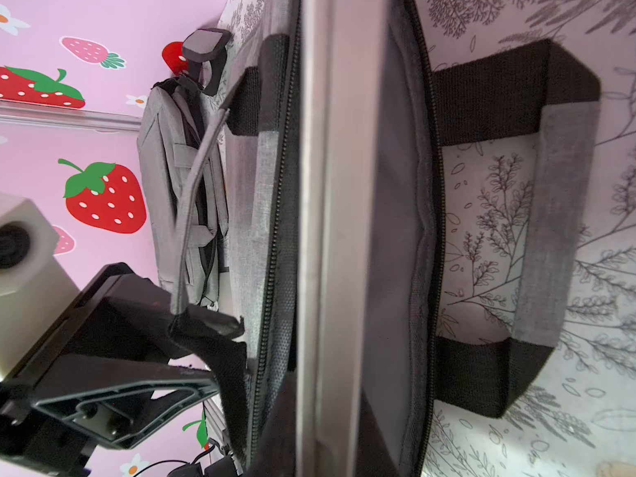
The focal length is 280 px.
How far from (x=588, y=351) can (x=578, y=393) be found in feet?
0.068

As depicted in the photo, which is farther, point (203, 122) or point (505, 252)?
point (203, 122)

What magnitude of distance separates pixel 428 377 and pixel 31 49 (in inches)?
30.77

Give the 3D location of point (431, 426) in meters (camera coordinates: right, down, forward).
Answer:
(0.073, 0.113, 0.179)

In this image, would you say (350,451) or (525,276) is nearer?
(350,451)

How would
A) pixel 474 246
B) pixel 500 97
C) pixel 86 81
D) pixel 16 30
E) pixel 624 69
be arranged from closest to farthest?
pixel 624 69, pixel 500 97, pixel 474 246, pixel 16 30, pixel 86 81

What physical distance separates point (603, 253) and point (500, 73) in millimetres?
89

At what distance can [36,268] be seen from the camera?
0.453 feet

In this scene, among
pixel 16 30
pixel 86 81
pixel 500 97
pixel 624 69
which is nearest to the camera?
pixel 624 69

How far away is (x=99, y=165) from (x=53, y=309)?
29.57 inches

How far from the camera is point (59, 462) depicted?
15.5cm

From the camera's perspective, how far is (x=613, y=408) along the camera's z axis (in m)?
0.121

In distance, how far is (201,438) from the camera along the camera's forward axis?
0.821 metres

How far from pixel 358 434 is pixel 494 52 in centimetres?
17.5

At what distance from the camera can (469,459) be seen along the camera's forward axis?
0.581ft

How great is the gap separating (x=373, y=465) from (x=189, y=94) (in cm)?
62.3

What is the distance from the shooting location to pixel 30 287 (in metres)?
0.141

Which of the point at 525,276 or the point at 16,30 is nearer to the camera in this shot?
the point at 525,276

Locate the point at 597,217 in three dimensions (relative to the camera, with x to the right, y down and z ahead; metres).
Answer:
(0.121, -0.008, 0.118)

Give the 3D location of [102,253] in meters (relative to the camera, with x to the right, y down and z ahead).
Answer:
(-0.560, 0.035, 0.721)

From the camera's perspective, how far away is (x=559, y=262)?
0.131m

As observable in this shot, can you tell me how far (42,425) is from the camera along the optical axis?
0.481 ft

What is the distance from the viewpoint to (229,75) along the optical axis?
42.0 cm
